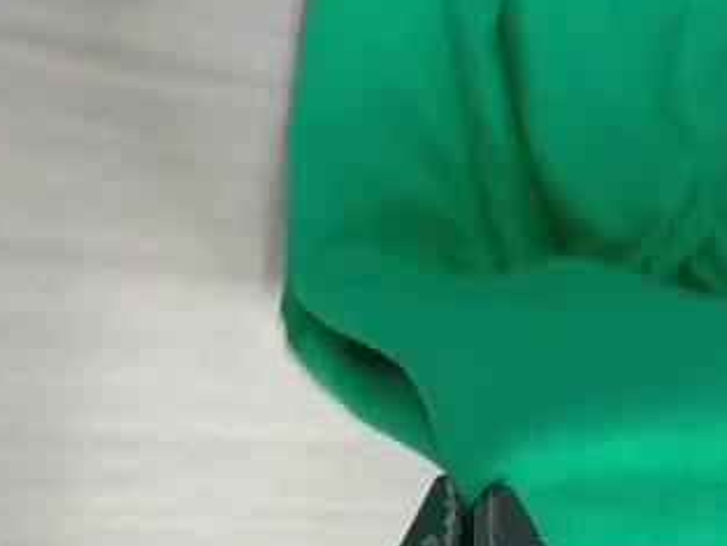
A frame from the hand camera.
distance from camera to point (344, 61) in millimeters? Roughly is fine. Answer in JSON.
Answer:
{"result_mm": 318}
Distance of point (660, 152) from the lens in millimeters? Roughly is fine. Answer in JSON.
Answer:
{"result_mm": 345}
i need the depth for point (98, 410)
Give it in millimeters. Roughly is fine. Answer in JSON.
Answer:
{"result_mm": 327}
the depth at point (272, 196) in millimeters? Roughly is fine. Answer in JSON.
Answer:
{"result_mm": 326}
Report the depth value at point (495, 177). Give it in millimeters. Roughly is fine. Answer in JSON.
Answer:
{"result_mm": 336}
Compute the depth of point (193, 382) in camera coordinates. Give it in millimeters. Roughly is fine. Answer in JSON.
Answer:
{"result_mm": 332}
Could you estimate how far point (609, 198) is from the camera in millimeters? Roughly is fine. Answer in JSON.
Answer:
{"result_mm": 342}
